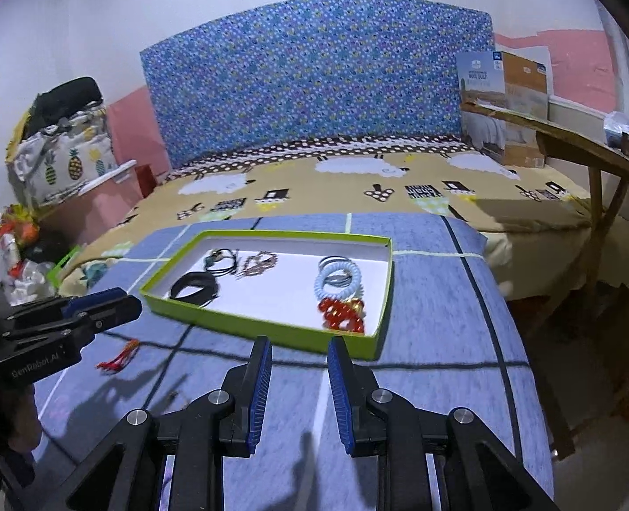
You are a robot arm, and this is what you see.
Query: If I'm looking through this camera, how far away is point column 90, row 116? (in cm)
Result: 75.5
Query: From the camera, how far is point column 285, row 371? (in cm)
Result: 21.5
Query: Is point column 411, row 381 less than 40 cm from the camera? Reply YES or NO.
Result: YES.
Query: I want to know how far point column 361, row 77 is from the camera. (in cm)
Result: 114.7
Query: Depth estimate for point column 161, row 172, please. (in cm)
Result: 142.6
